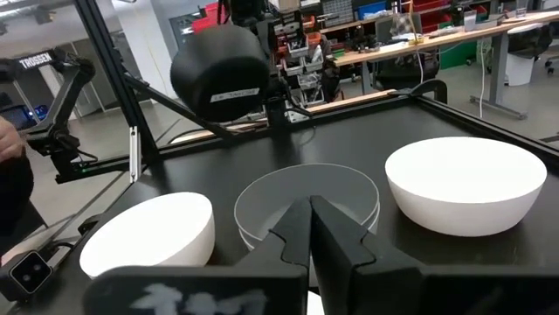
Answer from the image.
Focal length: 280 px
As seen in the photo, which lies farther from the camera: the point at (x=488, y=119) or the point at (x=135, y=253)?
the point at (x=488, y=119)
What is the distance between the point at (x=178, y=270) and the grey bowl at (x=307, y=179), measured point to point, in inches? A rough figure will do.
14 inches
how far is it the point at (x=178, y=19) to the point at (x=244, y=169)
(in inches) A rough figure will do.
196 inches
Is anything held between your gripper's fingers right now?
I can't tell for sure, as the fingertips are in front of the middle bowl and might be touching its rim.
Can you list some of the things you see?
Bowls, a black table, a robot arm, workbenches, gripper fingers
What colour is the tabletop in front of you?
The tabletop is black.
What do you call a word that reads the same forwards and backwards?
A palindrome
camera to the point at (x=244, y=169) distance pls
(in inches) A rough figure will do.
23 inches
